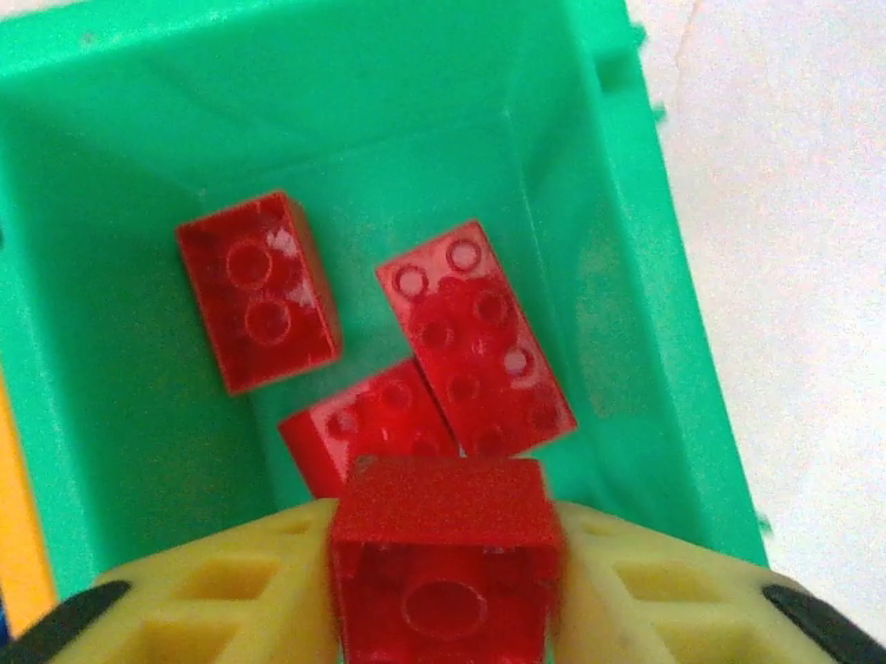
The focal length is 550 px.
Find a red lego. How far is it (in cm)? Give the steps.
Pixel: (443, 519)
Edge pixels: (330, 560), (561, 560)
Size in the image = 561 - 330 = 231 px
Actual size: about 3.3 cm
Depth = focal length * actual size / size in the image = 550 * 3.3 / 231 = 7.9 cm
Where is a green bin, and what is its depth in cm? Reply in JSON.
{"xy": [623, 318], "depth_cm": 10.3}
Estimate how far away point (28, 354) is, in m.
0.092
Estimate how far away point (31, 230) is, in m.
0.095
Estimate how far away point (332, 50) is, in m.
0.107
